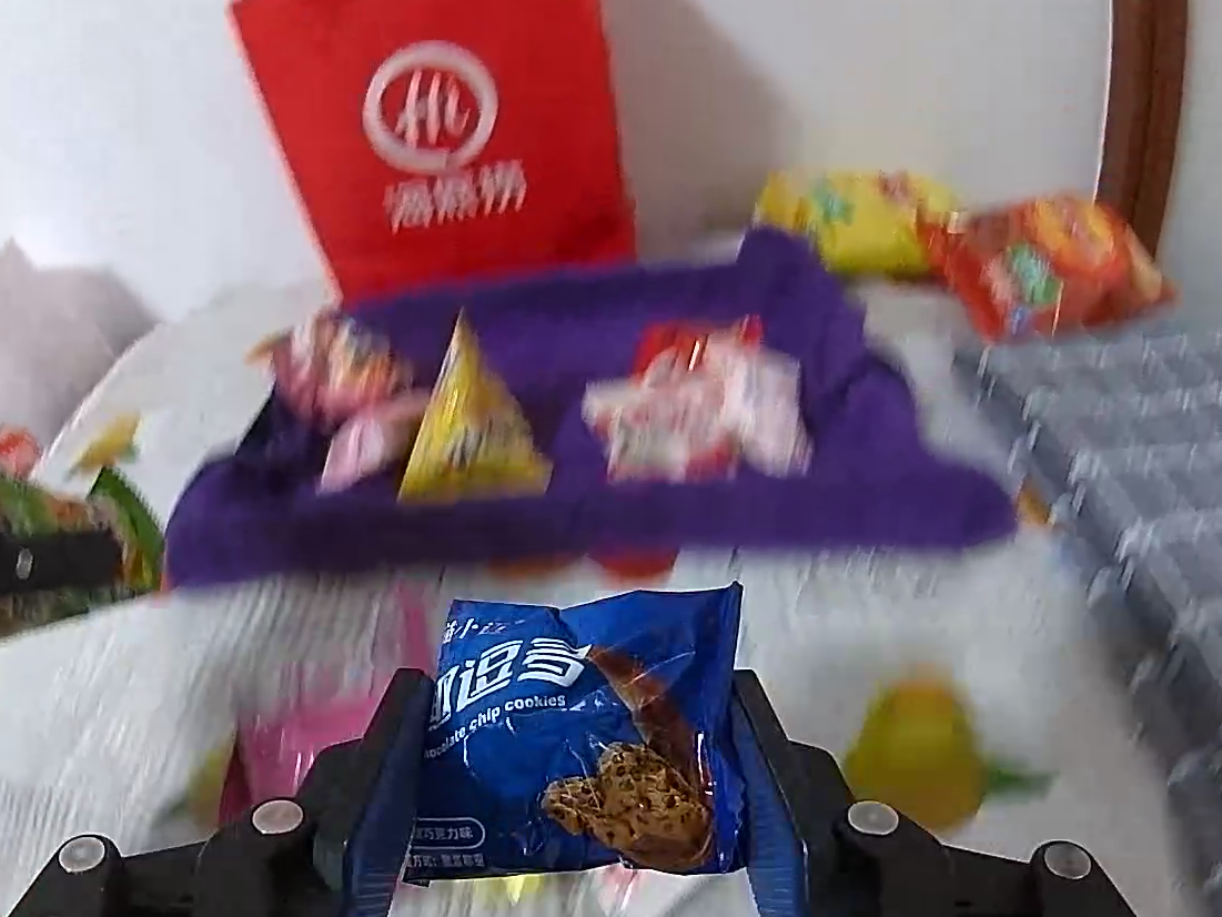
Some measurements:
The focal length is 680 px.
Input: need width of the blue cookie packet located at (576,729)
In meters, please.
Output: Just about 0.048 meters.
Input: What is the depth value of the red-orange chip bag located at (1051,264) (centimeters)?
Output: The red-orange chip bag located at (1051,264) sits about 33.9 centimeters away.
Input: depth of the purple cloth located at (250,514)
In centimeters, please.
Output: Depth: 28.8 centimeters.
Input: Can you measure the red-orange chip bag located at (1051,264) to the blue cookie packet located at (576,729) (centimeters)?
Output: The distance is about 43.4 centimeters.
